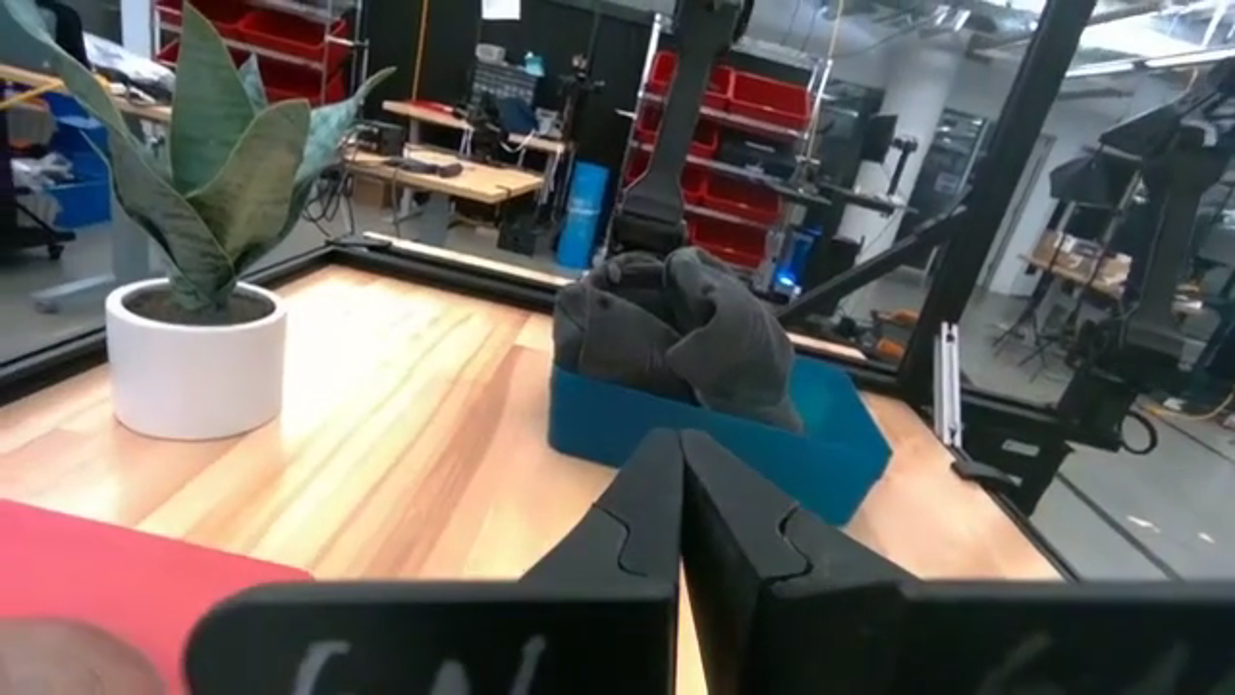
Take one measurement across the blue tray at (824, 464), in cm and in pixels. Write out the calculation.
True span ~ 24.7 cm
Edges: (552, 371), (888, 458)
Apparent span = sqrt((888 - 552)**2 + (458 - 371)**2) = 347 px
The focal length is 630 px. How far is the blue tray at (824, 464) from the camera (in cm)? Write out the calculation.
Distance = focal length * true span / apparent span = 630 * 24.7 / 347 = 44.8 cm
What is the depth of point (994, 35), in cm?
450.7
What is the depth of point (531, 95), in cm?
471.1
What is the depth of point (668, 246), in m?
0.718
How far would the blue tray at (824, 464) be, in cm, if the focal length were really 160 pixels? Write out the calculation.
Distance = focal length * true span / apparent span = 160 * 24.7 / 347 = 11.4 cm
